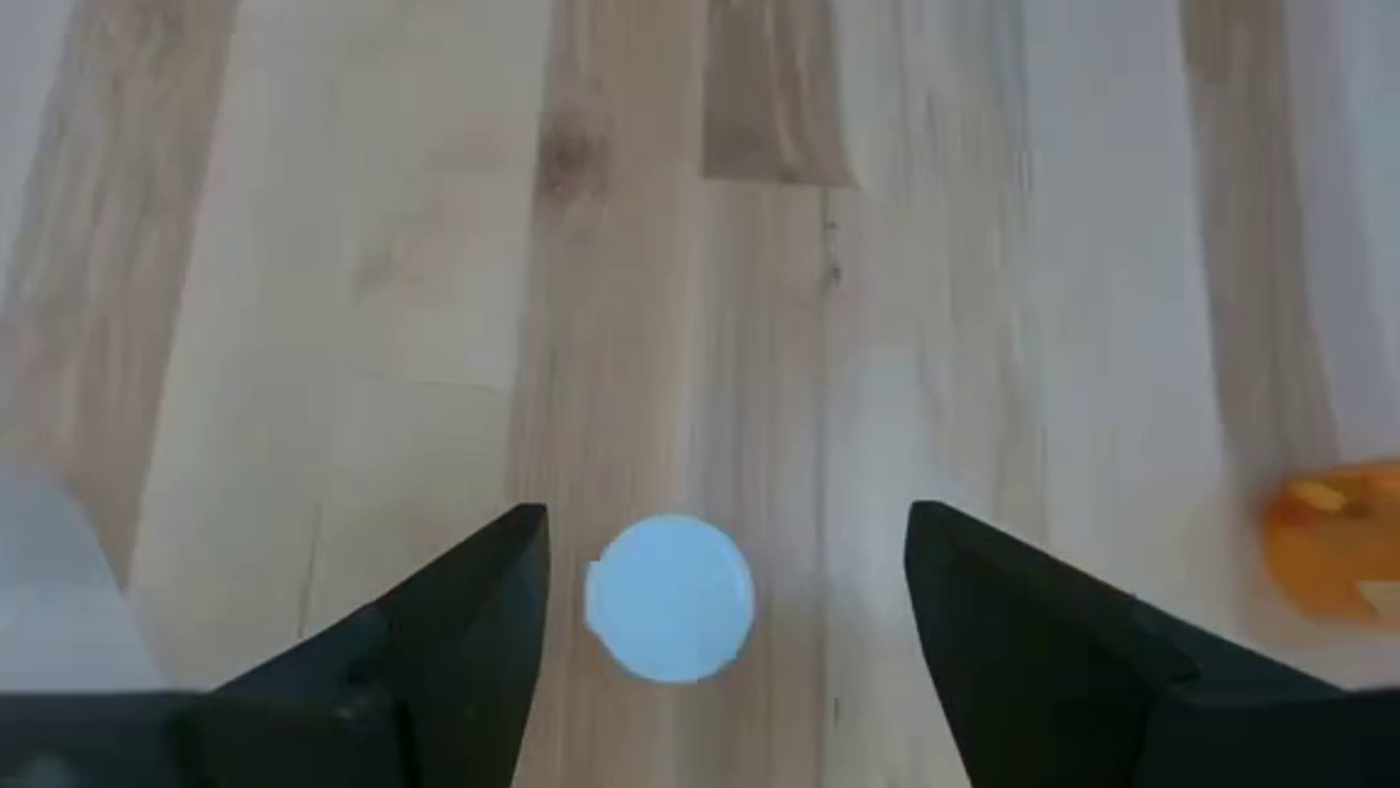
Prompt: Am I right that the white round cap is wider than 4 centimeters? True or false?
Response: False

